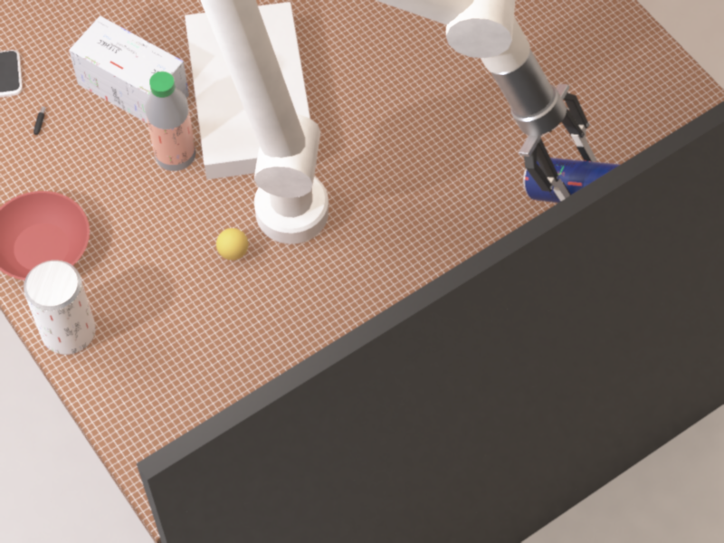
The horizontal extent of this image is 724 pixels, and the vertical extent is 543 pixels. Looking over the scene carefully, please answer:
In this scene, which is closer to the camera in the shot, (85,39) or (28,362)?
(85,39)

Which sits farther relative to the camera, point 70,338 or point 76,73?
point 76,73

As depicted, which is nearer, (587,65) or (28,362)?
(587,65)

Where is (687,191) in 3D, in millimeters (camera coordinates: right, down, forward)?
(357, -88, 1840)

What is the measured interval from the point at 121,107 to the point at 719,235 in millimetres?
781

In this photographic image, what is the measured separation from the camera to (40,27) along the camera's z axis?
88.75 inches

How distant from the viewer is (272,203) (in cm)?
205.8

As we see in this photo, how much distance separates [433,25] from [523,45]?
45.5 cm

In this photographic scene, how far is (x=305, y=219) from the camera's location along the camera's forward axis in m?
2.065

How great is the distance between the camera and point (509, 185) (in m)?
2.128

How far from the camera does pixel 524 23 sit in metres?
2.252

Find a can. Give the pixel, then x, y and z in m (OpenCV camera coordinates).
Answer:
(60, 307), at (-0.345, 0.041, 1.912)

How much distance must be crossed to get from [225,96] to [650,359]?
2.185 ft

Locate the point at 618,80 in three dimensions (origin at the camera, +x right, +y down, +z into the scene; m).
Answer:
(0.338, -0.251, 2.206)

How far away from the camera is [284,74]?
2.170 metres

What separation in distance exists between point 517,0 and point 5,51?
2.261 ft

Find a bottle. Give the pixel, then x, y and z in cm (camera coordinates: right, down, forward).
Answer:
(169, 123), at (-23.5, -18.1, 204.8)

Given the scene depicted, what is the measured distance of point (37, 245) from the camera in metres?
2.085

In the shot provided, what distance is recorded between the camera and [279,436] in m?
1.669
